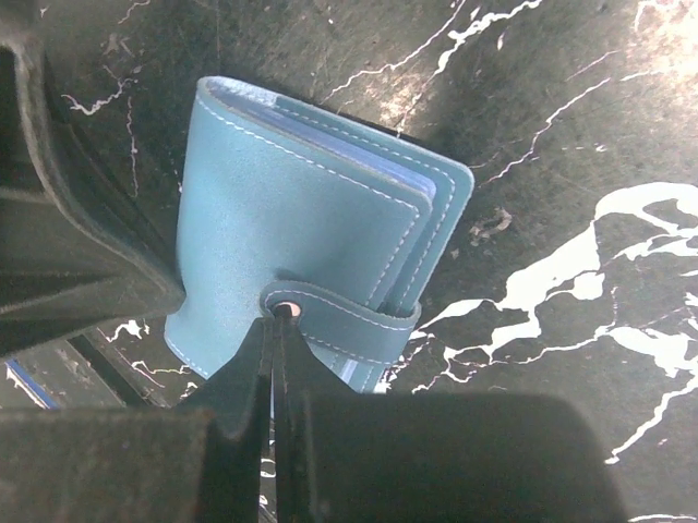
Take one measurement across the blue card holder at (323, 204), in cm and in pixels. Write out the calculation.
Real size ≈ 7.9 cm
Edge pixels: (178, 214), (420, 294)
Size in the image = √((420 − 178)² + (294 − 214)²) = 255 px
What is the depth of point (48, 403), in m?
0.292
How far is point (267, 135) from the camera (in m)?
0.126
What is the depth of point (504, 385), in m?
0.146
